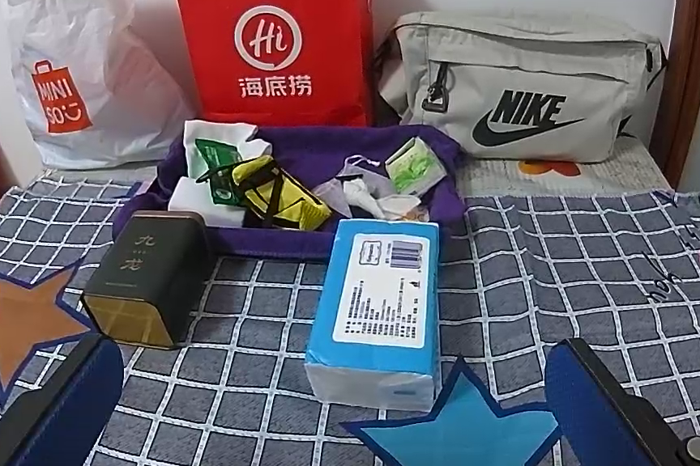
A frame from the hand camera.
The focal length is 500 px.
To fit around the tissue pack seen at (372, 345), the fingers should spread 0.089 meters.
From the lens, the purple cloth tray seen at (313, 154) is about 0.639 meters away.
The tissue pack seen at (372, 345) is at a depth of 0.333 meters.
